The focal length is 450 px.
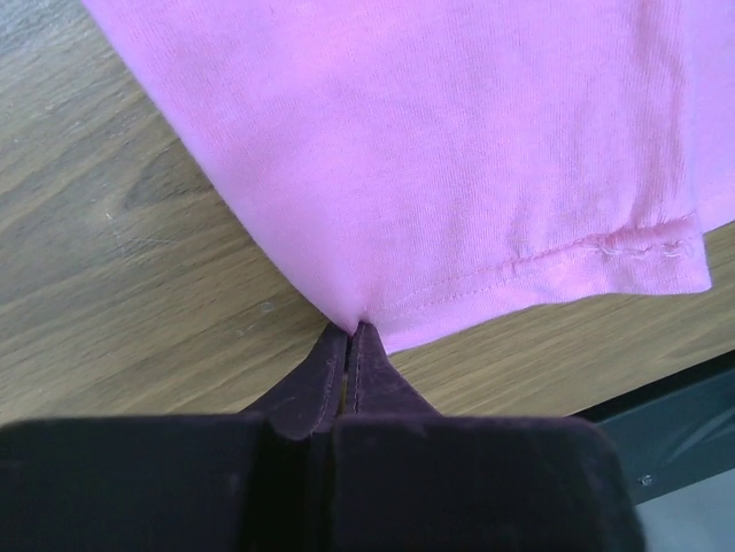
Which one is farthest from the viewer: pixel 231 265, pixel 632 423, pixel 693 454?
pixel 693 454

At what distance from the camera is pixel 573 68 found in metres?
0.110

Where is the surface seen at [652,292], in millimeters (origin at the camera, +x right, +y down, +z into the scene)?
(96, 3, 152)

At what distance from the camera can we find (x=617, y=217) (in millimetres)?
137

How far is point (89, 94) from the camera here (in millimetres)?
93

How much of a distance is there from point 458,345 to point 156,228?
0.354ft

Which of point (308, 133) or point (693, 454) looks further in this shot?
point (693, 454)

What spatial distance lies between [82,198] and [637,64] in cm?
14.0

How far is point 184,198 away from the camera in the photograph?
110mm

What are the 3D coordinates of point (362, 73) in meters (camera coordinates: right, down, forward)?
(-0.002, -0.047, 0.101)

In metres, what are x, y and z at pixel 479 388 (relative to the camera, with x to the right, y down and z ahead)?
(0.045, 0.044, 0.186)

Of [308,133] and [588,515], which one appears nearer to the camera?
[588,515]

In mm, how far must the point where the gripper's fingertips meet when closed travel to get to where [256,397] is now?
45

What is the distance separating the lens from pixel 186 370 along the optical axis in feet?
0.483

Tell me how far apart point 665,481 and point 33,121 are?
35.7 centimetres

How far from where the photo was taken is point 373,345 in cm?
11.8

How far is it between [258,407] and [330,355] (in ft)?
0.104

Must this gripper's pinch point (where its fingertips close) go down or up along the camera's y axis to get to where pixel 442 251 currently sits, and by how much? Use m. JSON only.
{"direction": "up", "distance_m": 0.025}

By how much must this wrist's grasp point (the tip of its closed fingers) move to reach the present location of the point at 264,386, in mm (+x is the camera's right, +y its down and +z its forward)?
(-32, 21, 10)

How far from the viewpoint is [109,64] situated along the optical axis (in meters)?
0.090

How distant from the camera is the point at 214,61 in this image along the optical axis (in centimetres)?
9.3

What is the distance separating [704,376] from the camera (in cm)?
21.5

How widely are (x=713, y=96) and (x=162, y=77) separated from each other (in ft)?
0.457

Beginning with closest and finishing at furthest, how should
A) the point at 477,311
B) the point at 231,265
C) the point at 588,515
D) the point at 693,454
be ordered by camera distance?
the point at 588,515 → the point at 231,265 → the point at 477,311 → the point at 693,454

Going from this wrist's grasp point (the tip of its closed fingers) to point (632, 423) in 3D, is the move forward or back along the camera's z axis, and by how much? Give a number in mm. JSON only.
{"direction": "forward", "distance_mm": 77}

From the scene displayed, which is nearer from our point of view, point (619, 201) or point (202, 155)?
point (202, 155)
